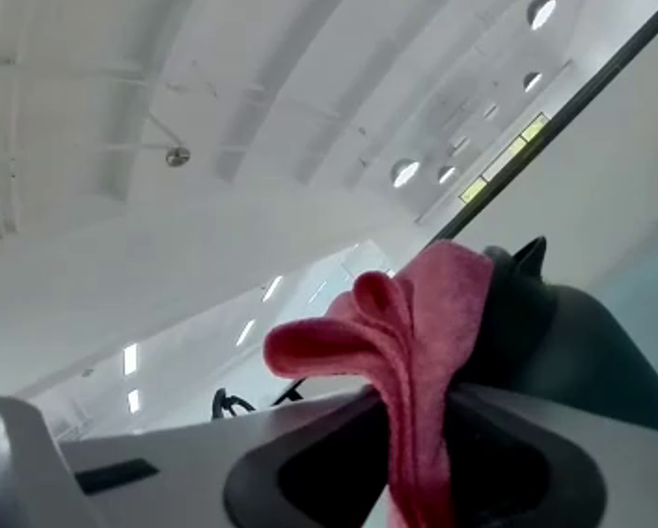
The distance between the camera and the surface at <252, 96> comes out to 2.97 m.
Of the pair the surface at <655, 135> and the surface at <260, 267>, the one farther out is the surface at <260, 267>.
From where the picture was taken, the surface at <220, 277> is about 3.06 m away.
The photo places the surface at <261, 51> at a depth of 2.59 m.
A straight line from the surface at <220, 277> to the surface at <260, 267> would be 0.50 m long.
